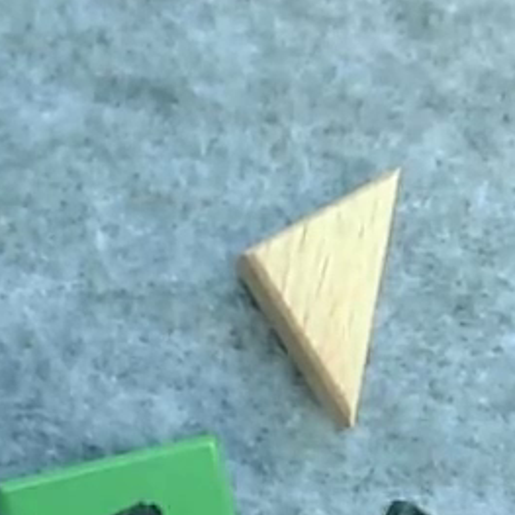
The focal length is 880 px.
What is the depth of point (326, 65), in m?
0.170
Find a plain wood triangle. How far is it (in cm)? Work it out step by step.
Pixel: (314, 277)
Edge pixels: (241, 275), (376, 299)
Span in pixels = sqrt((376 - 241)**2 + (299 - 275)**2) = 137 px
Physical span ~ 2.3 cm
Depth = focal length * physical span / span in pixels = 880 * 2.3 / 137 = 14.8 cm
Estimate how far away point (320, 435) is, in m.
0.155
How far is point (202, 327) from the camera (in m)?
0.154
